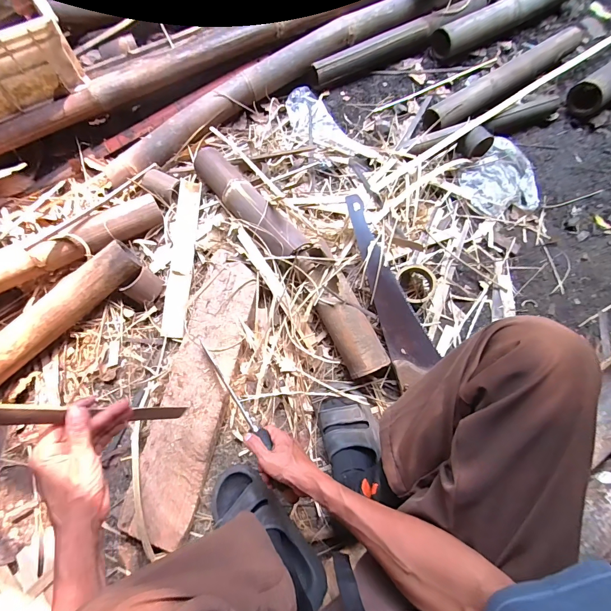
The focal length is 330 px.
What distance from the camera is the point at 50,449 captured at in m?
0.351

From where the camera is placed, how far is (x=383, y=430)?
0.515 meters

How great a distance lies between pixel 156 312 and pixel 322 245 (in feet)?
1.281

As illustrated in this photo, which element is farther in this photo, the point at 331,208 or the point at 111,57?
the point at 111,57

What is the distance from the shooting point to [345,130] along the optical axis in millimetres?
884

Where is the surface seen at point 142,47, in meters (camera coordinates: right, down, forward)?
(-0.452, -0.714, 0.922)

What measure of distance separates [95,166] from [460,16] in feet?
3.448

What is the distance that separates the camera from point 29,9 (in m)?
0.762

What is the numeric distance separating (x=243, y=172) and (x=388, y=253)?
42.3 centimetres

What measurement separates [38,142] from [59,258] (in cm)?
36.8

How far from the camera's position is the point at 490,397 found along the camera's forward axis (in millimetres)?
347

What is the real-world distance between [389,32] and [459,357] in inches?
38.15

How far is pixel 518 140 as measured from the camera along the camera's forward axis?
87.6 cm

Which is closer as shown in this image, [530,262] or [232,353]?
[232,353]

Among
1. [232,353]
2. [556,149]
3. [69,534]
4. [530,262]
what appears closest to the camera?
[69,534]

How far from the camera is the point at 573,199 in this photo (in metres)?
0.820

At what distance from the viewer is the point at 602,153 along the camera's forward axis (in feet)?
2.784

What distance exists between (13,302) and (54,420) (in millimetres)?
568

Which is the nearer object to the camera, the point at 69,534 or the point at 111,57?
the point at 69,534

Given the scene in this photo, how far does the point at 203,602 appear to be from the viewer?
220 millimetres

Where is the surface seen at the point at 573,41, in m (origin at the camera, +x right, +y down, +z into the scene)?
(0.698, -0.689, 0.869)

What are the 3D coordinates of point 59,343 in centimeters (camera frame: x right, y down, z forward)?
(-54.3, 8.5, 73.4)

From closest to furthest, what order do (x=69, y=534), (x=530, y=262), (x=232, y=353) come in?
1. (x=69, y=534)
2. (x=232, y=353)
3. (x=530, y=262)
